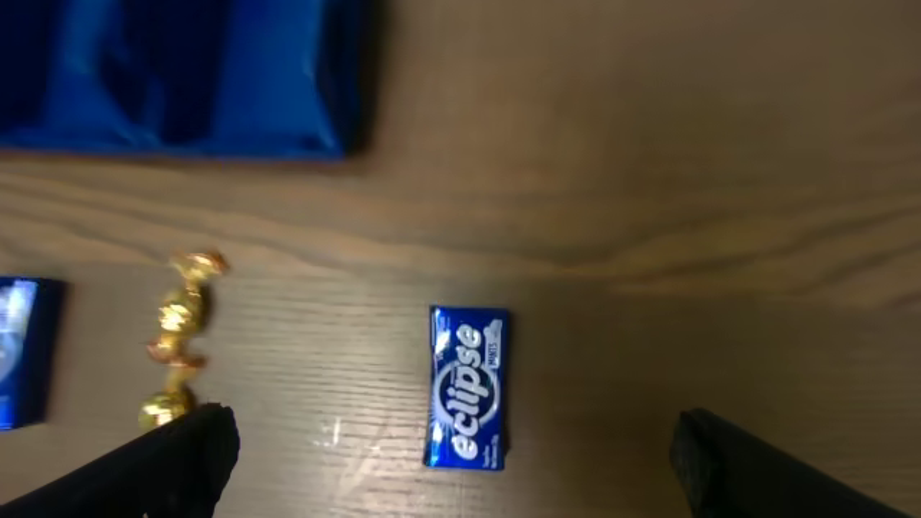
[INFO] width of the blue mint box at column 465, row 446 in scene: 0.033 m
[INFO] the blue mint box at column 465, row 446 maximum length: 0.075 m
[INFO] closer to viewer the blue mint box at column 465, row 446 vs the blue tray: the blue mint box
